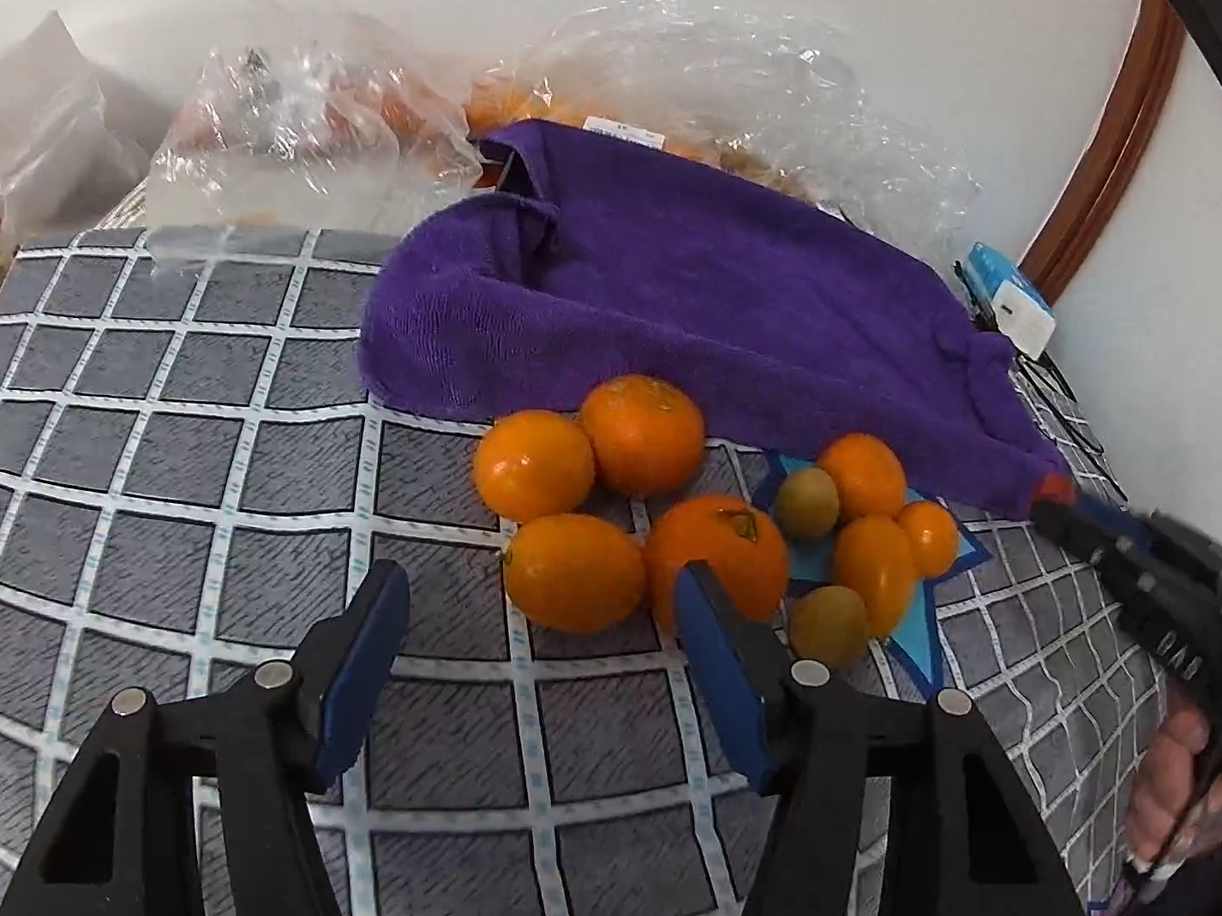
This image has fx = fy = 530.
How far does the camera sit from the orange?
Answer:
0.122 metres
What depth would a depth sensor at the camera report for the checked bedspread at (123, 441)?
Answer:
0.134 metres
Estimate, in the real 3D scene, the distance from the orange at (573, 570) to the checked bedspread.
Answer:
0.149 metres
